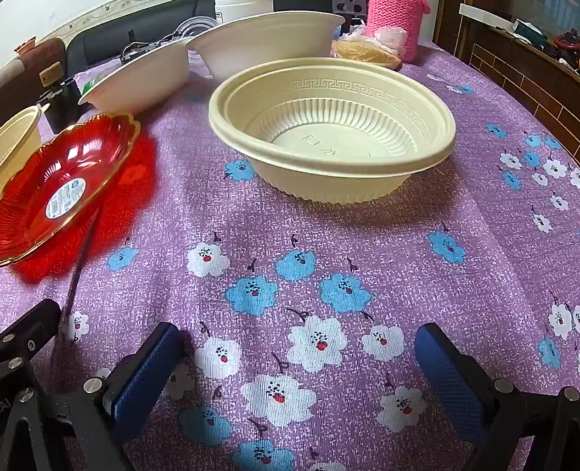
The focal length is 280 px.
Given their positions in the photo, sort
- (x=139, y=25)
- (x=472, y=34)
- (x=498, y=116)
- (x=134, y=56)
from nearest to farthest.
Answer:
(x=498, y=116)
(x=134, y=56)
(x=472, y=34)
(x=139, y=25)

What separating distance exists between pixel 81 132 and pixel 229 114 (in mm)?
165

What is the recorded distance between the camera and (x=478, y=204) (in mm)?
156

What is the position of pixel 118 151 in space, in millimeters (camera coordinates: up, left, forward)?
(66, 133, 183)

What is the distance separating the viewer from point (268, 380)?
101 mm

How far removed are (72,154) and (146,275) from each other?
173 millimetres

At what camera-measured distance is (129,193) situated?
0.170m

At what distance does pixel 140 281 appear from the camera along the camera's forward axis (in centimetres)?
12.9

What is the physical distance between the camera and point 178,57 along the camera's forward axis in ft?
0.651

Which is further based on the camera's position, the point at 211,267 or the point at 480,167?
the point at 480,167

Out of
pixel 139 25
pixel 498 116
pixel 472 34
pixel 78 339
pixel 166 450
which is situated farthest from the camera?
pixel 139 25

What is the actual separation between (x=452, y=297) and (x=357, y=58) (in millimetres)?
291

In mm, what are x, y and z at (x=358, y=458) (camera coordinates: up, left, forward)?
(-84, -25, 79)

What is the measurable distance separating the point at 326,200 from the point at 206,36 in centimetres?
16.7

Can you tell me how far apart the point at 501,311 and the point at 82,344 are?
0.214 metres

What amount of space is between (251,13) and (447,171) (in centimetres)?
33.0

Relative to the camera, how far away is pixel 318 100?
0.207 metres

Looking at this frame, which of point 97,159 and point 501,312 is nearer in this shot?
point 501,312

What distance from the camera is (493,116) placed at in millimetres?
229

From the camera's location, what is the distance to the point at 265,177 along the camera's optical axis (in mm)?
154

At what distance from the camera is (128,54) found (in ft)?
0.888

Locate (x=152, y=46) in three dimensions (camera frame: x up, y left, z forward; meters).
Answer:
(0.249, 0.182, 0.275)

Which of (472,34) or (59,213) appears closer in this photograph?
(59,213)
